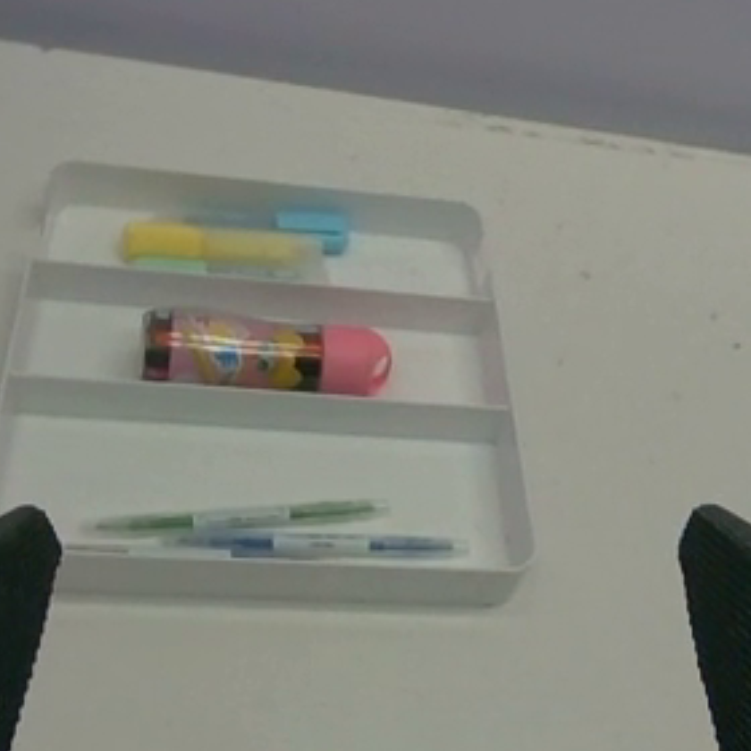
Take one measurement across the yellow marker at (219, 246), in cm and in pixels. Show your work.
Actual span ≈ 11.8 cm
Endpoints: (122, 239), (323, 254)
Span in pixels = sqrt((323 - 122)^2 + (254 - 239)^2) = 202 px
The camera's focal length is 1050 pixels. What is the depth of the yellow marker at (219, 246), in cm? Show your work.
Distance = focal length * actual span / span in pixels = 1050 * 11.8 / 202 = 61.3 cm
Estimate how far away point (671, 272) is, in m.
0.716
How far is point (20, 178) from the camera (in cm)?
64.5
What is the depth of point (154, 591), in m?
0.492
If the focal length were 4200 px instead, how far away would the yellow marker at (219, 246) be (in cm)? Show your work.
Distance = focal length * actual span / span in pixels = 4200 * 11.8 / 202 = 245.3 cm
